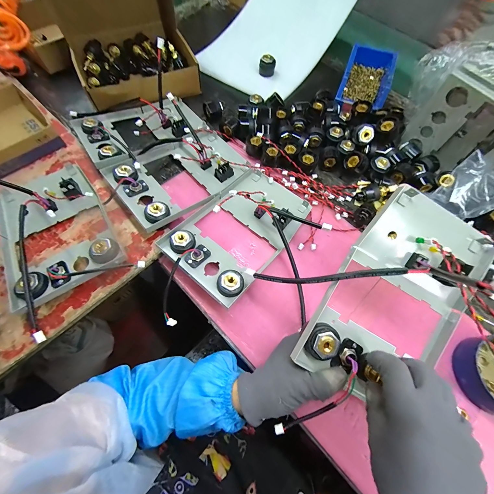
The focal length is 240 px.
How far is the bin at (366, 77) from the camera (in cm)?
54.4
